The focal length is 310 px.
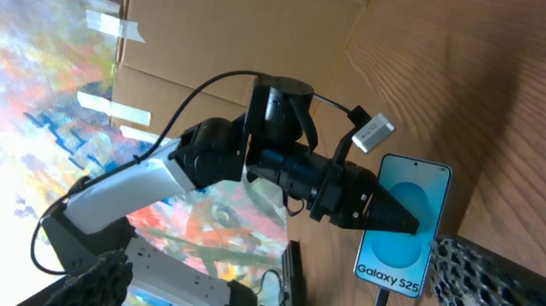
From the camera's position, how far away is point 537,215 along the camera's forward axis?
25.1cm

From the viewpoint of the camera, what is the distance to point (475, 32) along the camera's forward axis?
1.263 ft

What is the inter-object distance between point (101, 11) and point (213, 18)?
1.005 ft

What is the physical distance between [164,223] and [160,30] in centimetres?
73.8

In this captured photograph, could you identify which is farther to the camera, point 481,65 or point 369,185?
point 481,65

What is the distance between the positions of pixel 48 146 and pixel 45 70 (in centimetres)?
27.6

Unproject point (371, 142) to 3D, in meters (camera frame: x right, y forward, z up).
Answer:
(0.103, 0.328, 0.012)

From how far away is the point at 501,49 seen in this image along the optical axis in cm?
33.9

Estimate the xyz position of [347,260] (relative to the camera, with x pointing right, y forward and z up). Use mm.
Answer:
(120, 507, -175)

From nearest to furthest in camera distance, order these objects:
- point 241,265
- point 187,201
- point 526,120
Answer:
point 526,120 → point 187,201 → point 241,265

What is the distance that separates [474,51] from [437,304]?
11.57 inches

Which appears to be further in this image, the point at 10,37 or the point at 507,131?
the point at 10,37

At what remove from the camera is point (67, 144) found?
3.387 feet

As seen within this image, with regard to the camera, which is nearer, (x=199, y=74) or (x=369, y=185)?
(x=369, y=185)

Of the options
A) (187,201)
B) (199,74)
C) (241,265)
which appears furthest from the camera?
(241,265)

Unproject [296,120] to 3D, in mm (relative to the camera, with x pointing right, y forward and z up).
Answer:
(26, 345, 35)

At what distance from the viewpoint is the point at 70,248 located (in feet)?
1.406

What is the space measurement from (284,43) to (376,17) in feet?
0.817

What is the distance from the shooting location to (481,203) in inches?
11.95

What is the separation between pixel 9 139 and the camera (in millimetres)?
1019

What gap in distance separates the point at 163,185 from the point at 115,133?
0.731 meters

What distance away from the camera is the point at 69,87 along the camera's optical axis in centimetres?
92.9

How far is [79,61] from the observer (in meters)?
0.888
